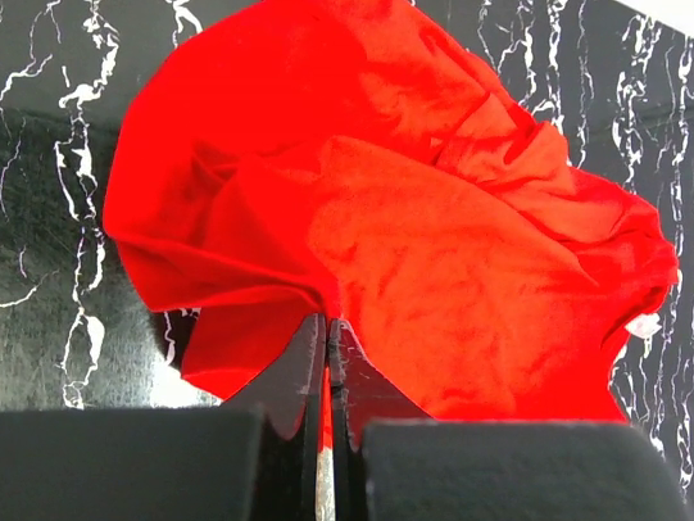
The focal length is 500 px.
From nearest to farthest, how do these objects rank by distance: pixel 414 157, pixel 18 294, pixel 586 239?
pixel 18 294, pixel 414 157, pixel 586 239

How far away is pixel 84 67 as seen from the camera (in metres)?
0.281

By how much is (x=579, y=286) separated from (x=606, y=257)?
1.76 inches

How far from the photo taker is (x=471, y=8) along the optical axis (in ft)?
1.387

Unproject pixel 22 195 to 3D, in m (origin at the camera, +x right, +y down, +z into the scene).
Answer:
(-0.177, -0.035, 0.267)

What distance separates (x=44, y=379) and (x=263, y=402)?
24.8cm

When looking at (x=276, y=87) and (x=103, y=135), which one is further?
(x=276, y=87)

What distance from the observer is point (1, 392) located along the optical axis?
263 mm

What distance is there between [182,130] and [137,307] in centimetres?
10.8

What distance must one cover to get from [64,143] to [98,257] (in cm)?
6.6

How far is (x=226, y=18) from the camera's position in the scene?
0.316 m

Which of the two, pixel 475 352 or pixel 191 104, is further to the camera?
pixel 475 352

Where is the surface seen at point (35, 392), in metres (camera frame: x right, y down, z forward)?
(-0.173, 0.073, 0.270)

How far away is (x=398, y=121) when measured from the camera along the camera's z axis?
353mm

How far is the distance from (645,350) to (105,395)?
0.538 m

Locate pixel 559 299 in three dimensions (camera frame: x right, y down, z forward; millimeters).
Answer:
(179, 33, 424)

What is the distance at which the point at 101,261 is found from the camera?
286 millimetres

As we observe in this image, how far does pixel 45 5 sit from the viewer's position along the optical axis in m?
0.271

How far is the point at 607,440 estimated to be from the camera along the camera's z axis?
0.110ft

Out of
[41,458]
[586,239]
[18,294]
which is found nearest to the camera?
[41,458]

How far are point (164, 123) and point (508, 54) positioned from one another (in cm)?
31.6

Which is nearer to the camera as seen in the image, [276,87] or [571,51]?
[276,87]

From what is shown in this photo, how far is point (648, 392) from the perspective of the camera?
1.814 feet
